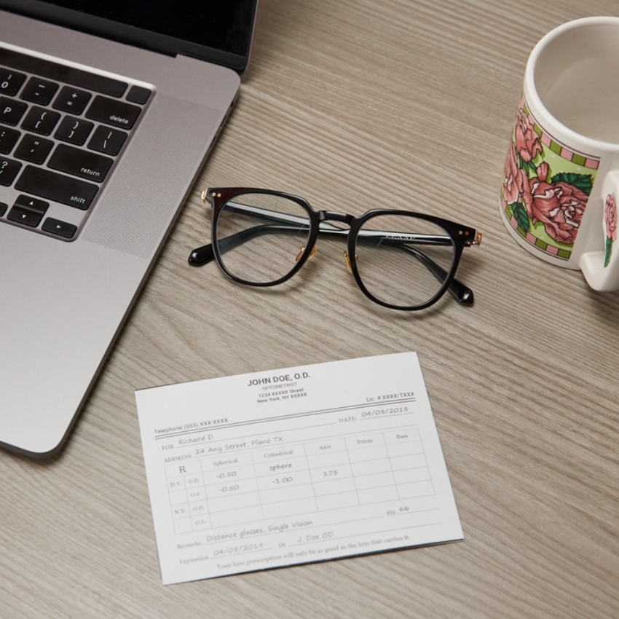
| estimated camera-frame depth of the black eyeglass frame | 521 millimetres |
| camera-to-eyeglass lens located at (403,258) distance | 530 millimetres |
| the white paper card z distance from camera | 478 millimetres |
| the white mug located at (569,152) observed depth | 462 millimetres |
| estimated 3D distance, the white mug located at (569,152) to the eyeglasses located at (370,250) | 115 millimetres |
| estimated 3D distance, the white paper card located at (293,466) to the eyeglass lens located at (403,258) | 125 millimetres |
